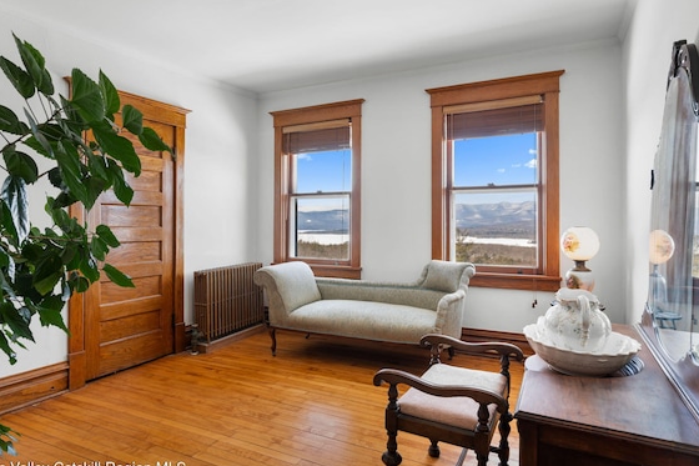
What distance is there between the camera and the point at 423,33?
3.36 meters

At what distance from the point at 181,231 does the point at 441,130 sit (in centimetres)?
281

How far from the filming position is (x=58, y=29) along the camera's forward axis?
317 cm

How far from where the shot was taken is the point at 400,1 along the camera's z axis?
2.85 m

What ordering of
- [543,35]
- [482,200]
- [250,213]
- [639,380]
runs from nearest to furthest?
[639,380] → [543,35] → [482,200] → [250,213]

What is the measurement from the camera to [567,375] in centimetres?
149

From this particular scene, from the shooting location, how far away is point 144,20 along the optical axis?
3128mm

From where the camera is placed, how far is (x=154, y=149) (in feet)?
2.48

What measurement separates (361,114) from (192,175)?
1926 mm

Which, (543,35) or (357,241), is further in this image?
(357,241)

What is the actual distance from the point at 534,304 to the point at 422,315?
3.43 ft

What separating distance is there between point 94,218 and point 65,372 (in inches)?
48.3

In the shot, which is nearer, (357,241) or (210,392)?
(210,392)

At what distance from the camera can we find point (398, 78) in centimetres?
427

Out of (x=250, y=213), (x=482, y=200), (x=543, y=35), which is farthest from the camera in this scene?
(x=250, y=213)

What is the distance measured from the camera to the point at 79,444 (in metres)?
2.39

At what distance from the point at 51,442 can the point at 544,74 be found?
458 centimetres

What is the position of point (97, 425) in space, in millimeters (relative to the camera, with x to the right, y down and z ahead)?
(-1607, 1227, 2618)

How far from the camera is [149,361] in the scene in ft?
12.6

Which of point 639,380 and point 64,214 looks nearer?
point 64,214

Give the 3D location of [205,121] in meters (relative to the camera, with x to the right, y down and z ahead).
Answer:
(-1.58, -1.22, 4.43)

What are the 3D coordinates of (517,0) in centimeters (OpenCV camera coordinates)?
(120, -165, 284)

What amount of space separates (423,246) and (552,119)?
5.49 feet
